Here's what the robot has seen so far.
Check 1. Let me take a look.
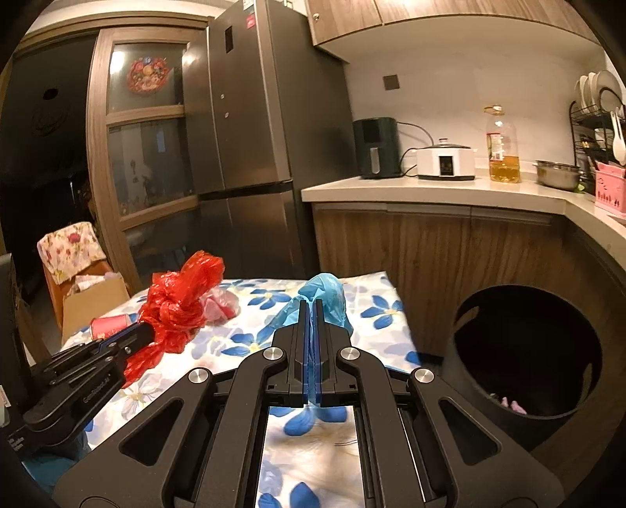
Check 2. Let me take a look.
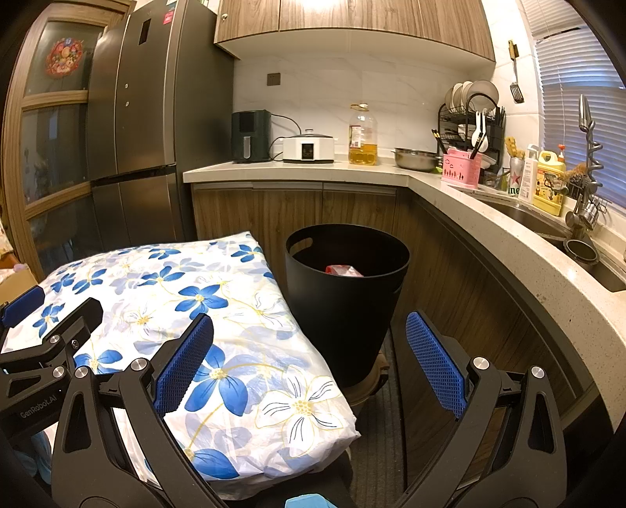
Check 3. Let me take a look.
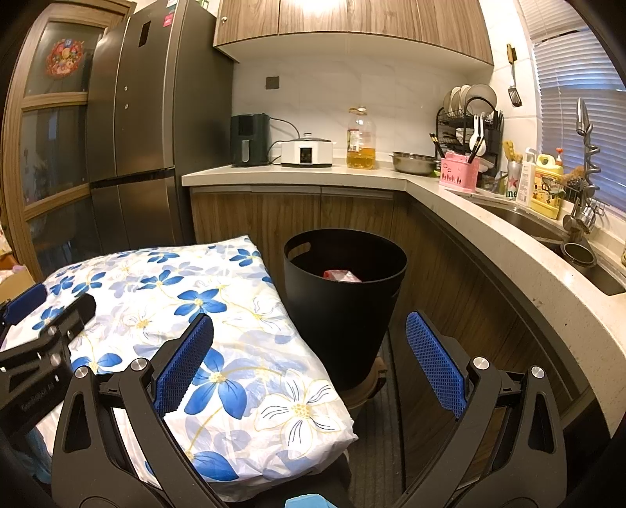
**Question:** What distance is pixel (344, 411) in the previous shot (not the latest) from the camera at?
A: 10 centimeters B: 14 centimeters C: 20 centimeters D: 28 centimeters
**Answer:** C

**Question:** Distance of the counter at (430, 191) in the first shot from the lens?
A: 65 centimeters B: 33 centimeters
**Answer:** A

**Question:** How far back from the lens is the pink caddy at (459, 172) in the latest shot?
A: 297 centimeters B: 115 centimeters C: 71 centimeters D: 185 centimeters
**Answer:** C

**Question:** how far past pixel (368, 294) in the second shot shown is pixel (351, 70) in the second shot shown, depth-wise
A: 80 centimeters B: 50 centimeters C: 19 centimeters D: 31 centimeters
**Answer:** A

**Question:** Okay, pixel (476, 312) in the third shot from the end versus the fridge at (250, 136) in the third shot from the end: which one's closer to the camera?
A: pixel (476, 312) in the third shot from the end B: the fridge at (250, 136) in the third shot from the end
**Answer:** A

